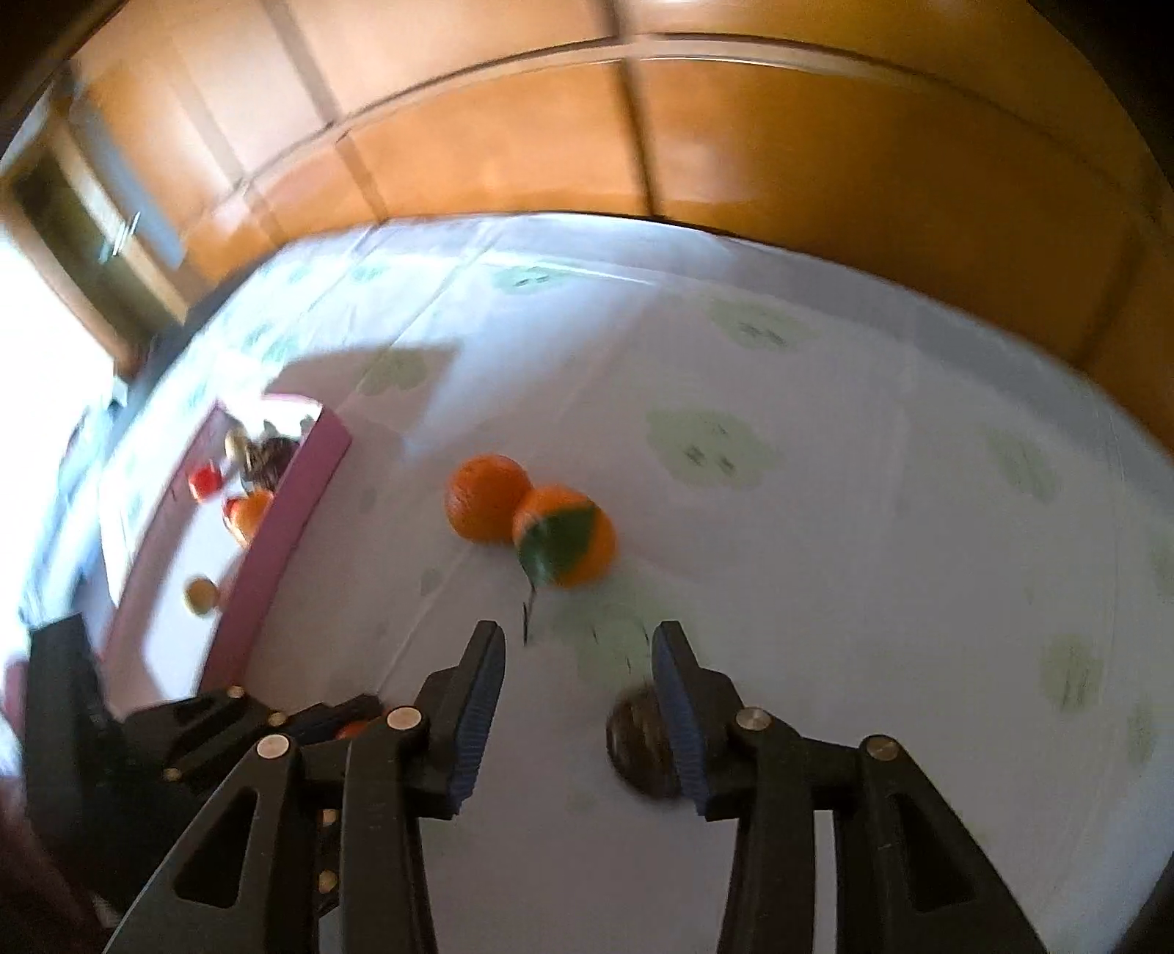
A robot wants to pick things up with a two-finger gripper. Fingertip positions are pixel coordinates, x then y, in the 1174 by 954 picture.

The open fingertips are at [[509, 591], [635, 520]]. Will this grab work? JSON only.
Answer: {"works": true}

